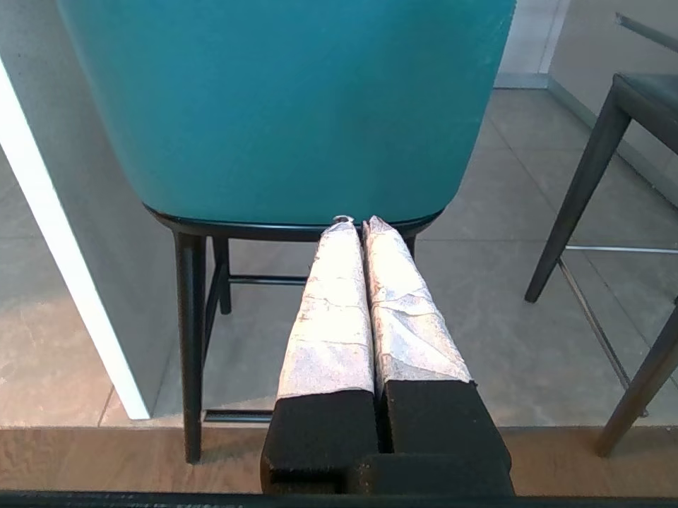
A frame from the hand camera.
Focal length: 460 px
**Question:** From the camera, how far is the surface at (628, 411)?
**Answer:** About 796 mm

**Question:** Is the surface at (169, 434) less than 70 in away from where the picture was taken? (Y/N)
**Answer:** Y

